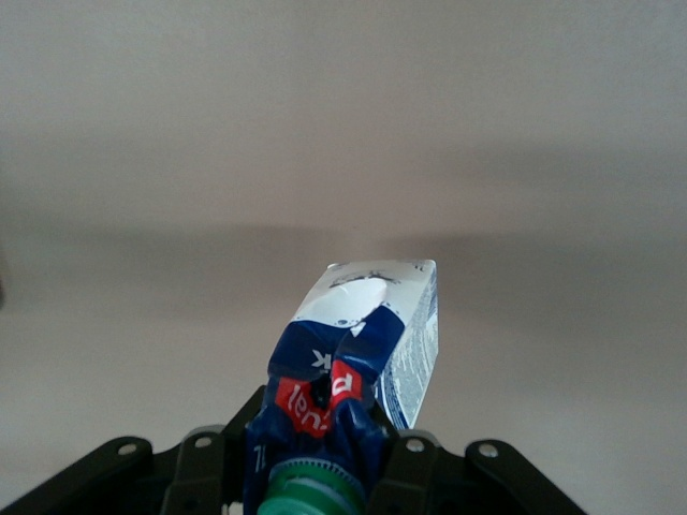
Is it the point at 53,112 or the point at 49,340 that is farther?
the point at 49,340

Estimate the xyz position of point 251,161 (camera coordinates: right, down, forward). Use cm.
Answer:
(-9.0, -9.3, 39.5)

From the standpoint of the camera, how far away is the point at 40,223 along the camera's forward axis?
43.2 centimetres

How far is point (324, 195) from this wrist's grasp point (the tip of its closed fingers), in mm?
270

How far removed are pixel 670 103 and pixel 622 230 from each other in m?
0.117

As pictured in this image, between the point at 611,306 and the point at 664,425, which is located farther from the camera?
the point at 664,425

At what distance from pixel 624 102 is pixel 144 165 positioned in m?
0.442

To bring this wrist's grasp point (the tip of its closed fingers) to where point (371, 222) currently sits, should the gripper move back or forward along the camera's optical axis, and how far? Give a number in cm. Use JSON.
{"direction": "forward", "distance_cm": 25.0}

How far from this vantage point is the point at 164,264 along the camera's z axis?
1.459 feet

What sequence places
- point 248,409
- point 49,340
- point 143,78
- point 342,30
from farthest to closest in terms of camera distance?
point 49,340, point 143,78, point 342,30, point 248,409

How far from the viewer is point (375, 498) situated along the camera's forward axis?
87 mm

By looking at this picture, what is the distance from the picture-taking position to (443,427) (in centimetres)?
51.9

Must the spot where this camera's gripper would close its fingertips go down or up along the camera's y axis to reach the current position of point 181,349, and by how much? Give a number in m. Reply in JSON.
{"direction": "down", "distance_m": 0.047}

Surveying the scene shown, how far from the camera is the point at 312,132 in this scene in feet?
1.251

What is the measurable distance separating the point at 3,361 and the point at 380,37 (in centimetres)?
57.5

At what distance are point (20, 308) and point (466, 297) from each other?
50.6 centimetres

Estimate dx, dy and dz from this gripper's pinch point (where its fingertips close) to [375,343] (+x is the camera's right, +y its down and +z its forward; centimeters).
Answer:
(2.3, -2.4, 1.1)

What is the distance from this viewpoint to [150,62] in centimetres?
36.3

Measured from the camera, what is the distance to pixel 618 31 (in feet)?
1.104

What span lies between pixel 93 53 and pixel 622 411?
67.7 centimetres

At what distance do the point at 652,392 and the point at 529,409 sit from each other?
13.9 cm

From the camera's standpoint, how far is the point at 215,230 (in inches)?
16.74

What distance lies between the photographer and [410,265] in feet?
0.930

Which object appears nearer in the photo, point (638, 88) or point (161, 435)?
point (638, 88)

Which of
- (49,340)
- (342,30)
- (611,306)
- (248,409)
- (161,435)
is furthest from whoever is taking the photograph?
(161,435)

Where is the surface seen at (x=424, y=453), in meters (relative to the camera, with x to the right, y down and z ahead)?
(0.021, 0.053, 0.112)

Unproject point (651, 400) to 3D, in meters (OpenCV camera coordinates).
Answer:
(0.360, 0.167, 0.486)
